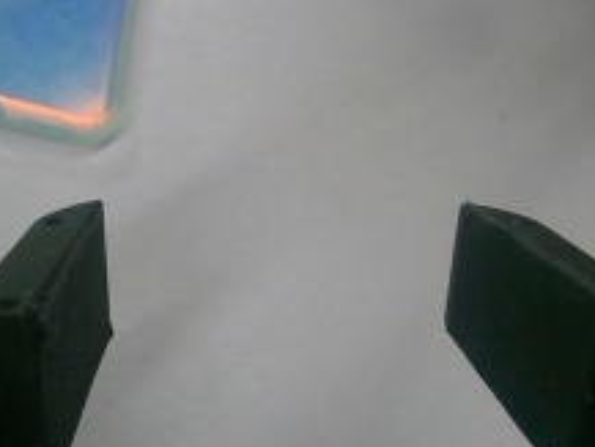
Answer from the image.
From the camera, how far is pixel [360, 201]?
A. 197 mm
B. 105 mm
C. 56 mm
A
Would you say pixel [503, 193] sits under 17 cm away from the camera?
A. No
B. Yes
A
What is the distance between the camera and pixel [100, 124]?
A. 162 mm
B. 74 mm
A
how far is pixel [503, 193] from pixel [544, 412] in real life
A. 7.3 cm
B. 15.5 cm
B
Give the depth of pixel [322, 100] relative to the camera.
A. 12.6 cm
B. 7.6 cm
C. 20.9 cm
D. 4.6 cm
C
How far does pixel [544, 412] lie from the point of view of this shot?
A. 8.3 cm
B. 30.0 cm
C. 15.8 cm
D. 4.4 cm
A
